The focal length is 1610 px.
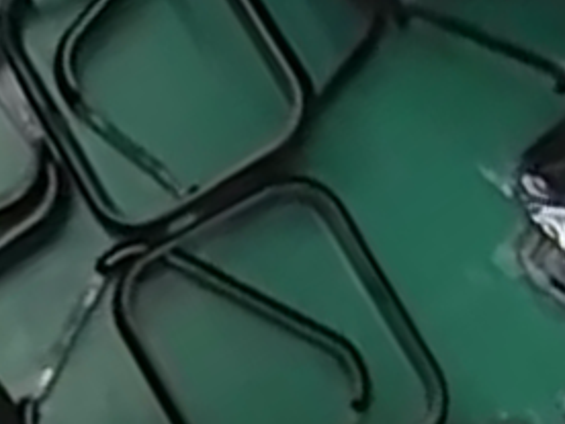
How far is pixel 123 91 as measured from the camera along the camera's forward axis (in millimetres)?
249

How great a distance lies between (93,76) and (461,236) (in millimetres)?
61

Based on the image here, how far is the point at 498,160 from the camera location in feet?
0.801

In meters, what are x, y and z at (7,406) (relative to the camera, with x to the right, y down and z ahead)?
(-0.039, 0.027, 0.228)

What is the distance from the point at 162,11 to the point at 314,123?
1.27 inches

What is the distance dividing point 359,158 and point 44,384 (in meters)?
0.057

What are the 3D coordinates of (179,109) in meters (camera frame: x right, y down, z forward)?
(-0.016, -0.016, 0.251)

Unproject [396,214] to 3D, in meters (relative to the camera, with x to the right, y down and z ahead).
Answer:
(0.017, 0.000, 0.239)

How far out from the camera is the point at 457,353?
238mm

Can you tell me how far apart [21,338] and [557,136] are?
85 mm

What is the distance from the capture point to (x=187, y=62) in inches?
9.90

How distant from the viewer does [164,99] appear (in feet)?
0.821

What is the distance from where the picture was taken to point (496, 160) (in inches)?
9.60

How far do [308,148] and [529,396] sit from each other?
48 mm

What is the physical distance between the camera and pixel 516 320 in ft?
0.786

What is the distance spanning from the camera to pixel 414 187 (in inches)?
9.48

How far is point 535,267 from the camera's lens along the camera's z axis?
0.240 meters

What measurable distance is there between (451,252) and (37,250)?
0.061 metres
